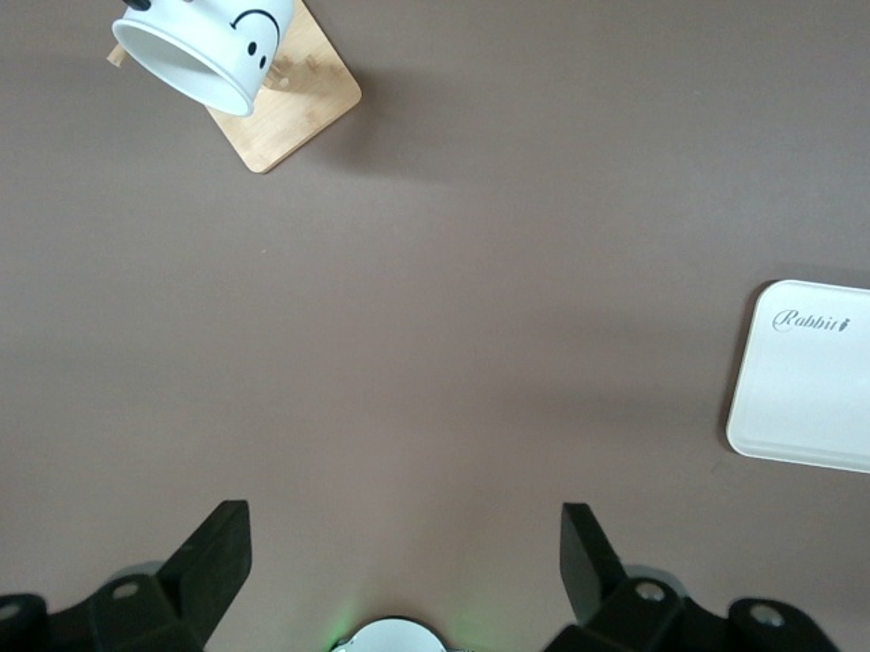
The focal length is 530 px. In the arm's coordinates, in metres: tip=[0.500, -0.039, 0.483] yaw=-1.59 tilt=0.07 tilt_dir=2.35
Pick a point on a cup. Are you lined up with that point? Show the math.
Cup: at (212, 48)
Spot straight below the gripper: (452, 326)
Offset right in the picture: about -0.141 m
Offset up in the picture: about 0.220 m
Picture right, in the arm's axes = (cos(yaw), sin(yaw)) = (cos(-1.59), sin(-1.59)) = (-0.019, -1.000)
Picture up, in the arm's axes = (-sin(yaw), cos(yaw)) = (1.000, -0.019)
Move = offset right * picture right + offset up * picture up = -0.141 * (-0.019, -1.000) + 0.220 * (1.000, -0.019) = (0.223, 0.137) m
Goal = tip + move = (0.500, -0.039) + (0.223, 0.137) = (0.723, 0.098) m
Length of the move = sqrt(0.223^2 + 0.137^2) = 0.262 m
Lined up (within 0.02 m)? 0.262 >= 0.02, so no
